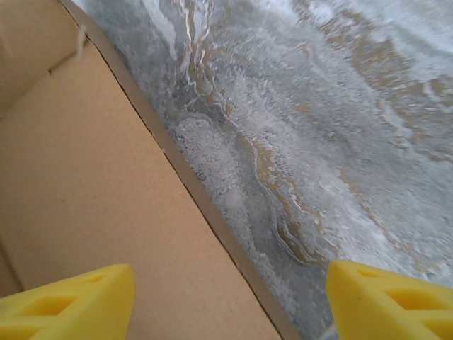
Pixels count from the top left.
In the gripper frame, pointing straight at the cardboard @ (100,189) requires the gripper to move down.
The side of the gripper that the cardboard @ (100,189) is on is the left.
